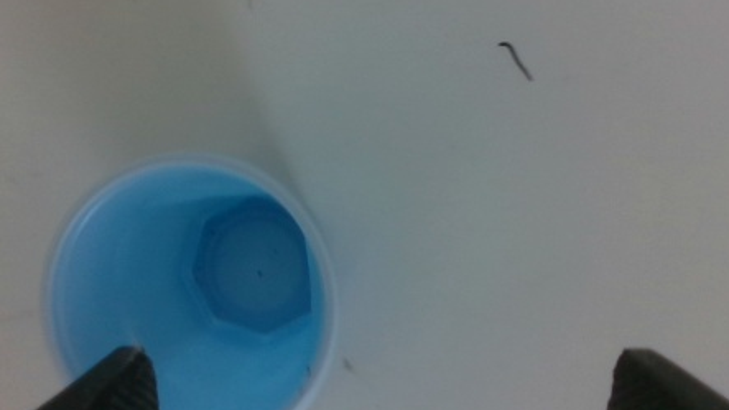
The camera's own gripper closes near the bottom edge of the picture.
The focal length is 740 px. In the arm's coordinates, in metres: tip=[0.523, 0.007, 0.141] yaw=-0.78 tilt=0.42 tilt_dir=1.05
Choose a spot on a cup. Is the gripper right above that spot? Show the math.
Cup: at (193, 302)
Where the gripper would land: (403, 323)
Gap right in the picture ≈ -0.069 m
Gap up in the picture ≈ 0.007 m
Picture right, in the arm's axes = (cos(yaw), sin(yaw)) = (cos(-0.78), sin(-0.78)) = (0.711, -0.703)
Picture up, in the arm's axes = (-sin(yaw), cos(yaw)) = (0.703, 0.711)
Move = gap right * picture right + gap up * picture up = -0.069 * (0.711, -0.703) + 0.007 * (0.703, 0.711) = (-0.044, 0.053) m
Goal = tip + move = (0.523, 0.007) + (-0.044, 0.053) = (0.479, 0.060) m
Length of the move = sqrt((-0.044)^2 + 0.053^2) = 0.069 m
Lined up (within 0.02 m)? 0.069 >= 0.02, so no
